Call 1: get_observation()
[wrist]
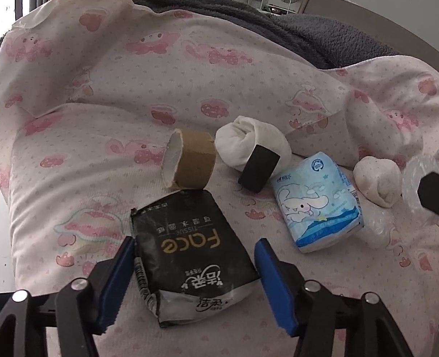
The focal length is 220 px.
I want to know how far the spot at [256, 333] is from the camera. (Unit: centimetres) 9.5
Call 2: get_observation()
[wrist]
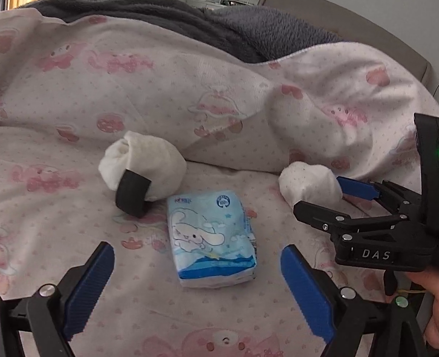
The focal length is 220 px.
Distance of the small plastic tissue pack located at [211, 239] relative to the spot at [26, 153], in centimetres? 20.8
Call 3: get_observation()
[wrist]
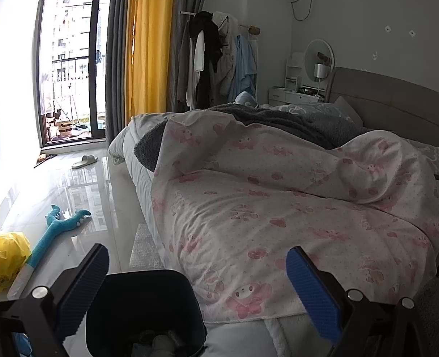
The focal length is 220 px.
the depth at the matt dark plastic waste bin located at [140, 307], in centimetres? 46.9
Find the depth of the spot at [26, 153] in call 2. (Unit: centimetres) 16.7
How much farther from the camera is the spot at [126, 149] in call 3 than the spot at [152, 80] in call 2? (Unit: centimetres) 96.6
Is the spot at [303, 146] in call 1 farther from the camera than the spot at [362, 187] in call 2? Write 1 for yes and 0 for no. 1
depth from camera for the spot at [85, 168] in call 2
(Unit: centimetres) 17.8
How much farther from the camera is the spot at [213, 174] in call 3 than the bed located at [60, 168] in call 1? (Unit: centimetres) 40.1
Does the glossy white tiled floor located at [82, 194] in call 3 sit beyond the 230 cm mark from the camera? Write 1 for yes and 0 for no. 0
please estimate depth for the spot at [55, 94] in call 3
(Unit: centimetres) 202.7
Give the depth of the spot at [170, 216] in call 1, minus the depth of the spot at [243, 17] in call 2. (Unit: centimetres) -17.5
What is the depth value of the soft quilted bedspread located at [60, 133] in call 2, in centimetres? 19.4
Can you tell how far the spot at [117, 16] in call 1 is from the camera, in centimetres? 20.0
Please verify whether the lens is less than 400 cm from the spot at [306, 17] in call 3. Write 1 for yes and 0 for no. 1
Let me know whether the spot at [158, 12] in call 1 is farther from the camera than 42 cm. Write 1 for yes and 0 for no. 0
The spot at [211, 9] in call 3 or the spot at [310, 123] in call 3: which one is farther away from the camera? spot at [211, 9] in call 3
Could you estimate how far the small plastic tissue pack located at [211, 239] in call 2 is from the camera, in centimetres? 15.1
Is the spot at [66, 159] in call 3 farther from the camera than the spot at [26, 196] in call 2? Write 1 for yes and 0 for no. 1
